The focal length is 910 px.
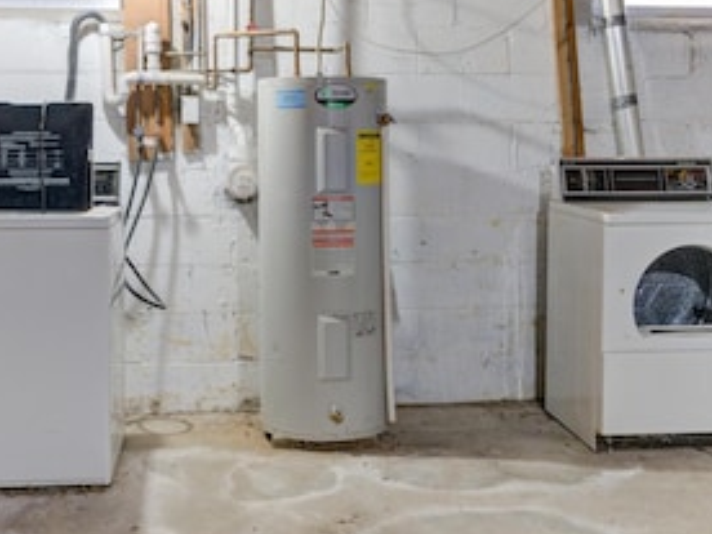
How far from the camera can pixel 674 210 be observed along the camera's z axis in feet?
11.0

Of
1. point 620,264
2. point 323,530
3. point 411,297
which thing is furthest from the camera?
point 411,297

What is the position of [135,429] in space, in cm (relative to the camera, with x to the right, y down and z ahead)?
(-87, 63, 359)

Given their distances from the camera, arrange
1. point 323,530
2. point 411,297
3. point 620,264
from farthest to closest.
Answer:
point 411,297, point 620,264, point 323,530

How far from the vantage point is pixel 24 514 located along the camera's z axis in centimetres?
279

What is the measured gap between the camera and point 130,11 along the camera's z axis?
3571mm

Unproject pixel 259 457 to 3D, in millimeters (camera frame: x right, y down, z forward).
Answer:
(-350, 673, 3307)

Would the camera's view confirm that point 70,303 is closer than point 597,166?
Yes

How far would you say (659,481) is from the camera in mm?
3118

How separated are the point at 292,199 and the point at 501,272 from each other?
3.69ft

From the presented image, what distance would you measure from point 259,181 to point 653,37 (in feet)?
6.18

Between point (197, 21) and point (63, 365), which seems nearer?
point (63, 365)

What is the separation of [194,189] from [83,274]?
0.96m

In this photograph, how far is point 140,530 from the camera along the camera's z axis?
2689 mm

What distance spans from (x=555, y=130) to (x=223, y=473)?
6.54 feet

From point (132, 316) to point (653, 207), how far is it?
209cm

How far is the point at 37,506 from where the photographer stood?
2843 millimetres

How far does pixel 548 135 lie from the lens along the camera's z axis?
3.92 m

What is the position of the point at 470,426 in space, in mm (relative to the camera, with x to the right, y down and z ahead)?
(447, 621, 3684)

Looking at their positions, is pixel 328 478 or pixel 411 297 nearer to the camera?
pixel 328 478

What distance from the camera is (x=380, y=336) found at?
3.41 meters

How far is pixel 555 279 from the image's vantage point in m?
3.73

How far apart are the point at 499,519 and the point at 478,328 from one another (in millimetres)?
1255
